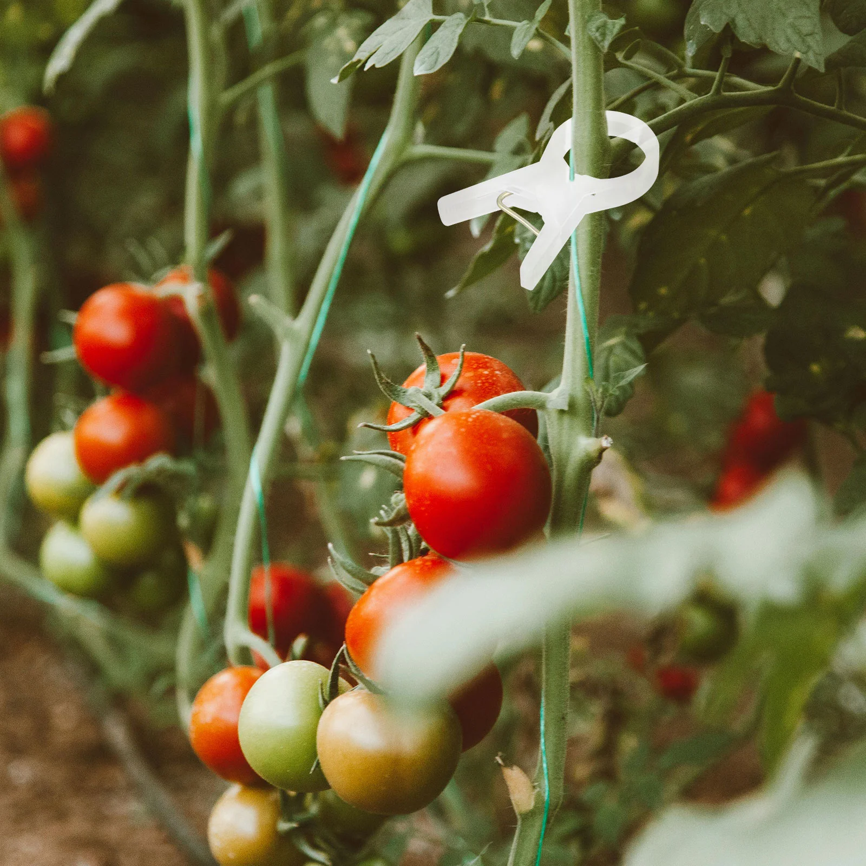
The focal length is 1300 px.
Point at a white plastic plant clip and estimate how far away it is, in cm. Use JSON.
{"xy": [558, 192], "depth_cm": 38.2}
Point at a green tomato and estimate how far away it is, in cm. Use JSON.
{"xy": [284, 725], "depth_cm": 40.2}
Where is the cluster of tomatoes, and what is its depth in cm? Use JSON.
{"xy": [126, 439], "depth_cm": 55.4}
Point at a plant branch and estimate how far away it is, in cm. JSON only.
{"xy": [302, 344], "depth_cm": 52.4}
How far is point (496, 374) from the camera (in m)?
0.400
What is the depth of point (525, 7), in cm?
46.9
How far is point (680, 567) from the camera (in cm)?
27.3
